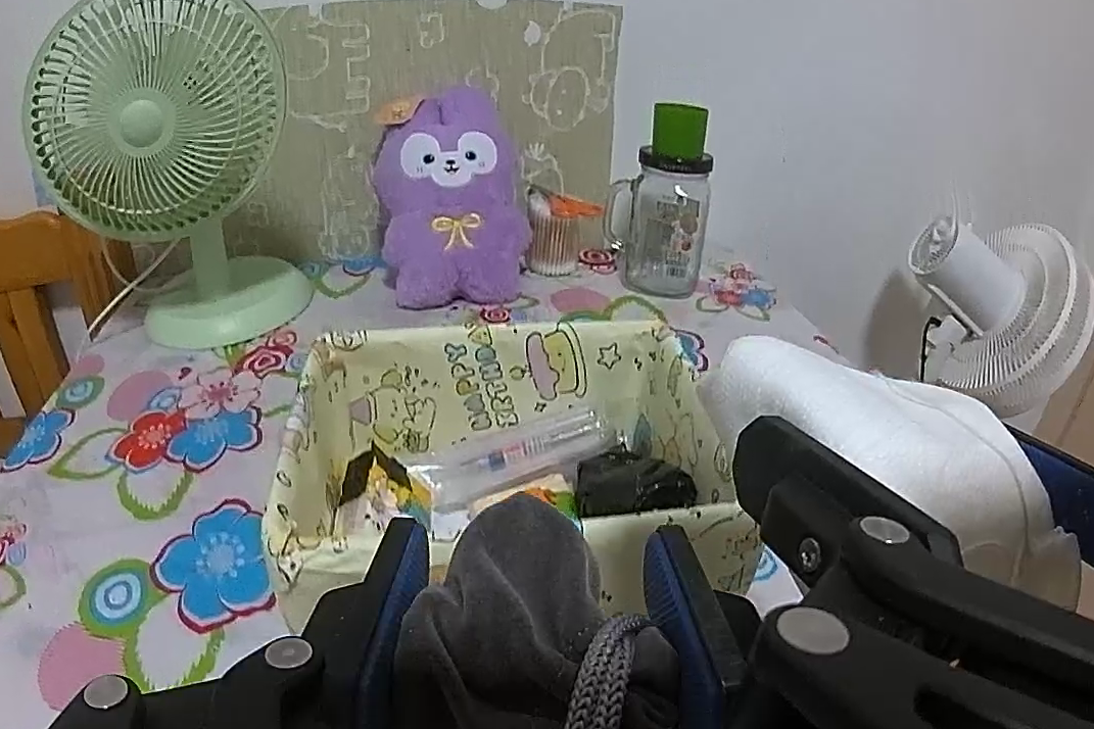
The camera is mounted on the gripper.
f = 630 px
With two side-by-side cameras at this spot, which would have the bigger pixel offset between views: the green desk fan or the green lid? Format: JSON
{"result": "the green desk fan"}
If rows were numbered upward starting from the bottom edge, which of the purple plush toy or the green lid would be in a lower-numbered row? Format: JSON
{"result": "the purple plush toy"}
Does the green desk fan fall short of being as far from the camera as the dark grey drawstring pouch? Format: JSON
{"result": "no"}
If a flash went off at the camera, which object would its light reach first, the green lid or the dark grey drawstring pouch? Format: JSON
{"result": "the dark grey drawstring pouch"}
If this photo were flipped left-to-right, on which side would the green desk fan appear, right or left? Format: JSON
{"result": "right"}
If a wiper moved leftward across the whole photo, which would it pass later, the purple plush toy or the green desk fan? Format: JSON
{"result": "the green desk fan"}
